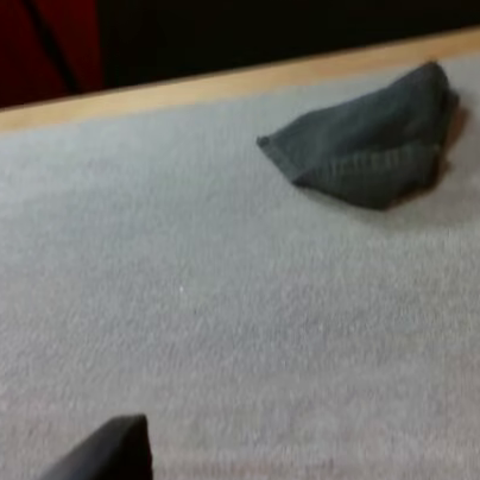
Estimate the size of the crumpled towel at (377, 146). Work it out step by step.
Physical size ≈ 14.7 cm
Edges: (291, 183), (450, 116)
Apparent size = √((450 − 291)² + (183 − 116)²) = 173 px
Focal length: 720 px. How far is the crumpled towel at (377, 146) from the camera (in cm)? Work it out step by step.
Depth = focal length × physical size ÷ apparent size = 720 × 14.7 ÷ 173 = 61.2 cm
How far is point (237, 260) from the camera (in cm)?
58.3
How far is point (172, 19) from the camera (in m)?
1.23
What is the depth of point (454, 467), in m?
0.40
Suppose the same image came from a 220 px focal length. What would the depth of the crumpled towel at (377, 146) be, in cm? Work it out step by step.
Depth = focal length × physical size ÷ apparent size = 220 × 14.7 ÷ 173 = 18.7 cm
